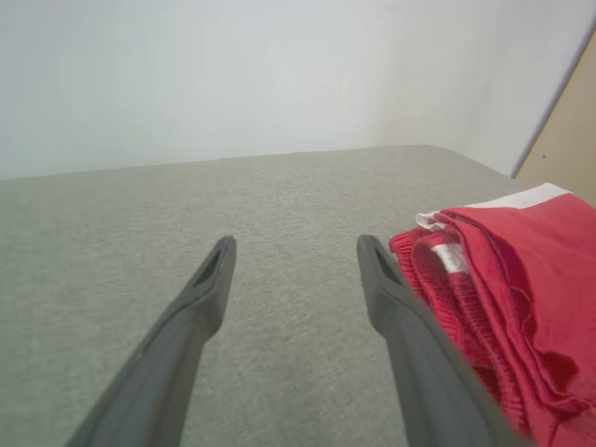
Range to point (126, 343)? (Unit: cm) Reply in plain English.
Along the camera's viewing axis, point (126, 343) is 14.0 centimetres out.

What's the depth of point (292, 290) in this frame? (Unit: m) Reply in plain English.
In camera coordinates, point (292, 290) has a depth of 0.187 metres.

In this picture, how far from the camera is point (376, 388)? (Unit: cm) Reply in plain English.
The z-distance from the camera to point (376, 388) is 14.6 centimetres.

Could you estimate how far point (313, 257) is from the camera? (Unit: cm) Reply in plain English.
Point (313, 257) sits 21.6 centimetres from the camera.

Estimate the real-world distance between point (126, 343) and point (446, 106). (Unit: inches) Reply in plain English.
Straight-line distance, point (126, 343) to point (446, 106): 34.2 inches.

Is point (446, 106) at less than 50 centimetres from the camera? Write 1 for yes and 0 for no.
0

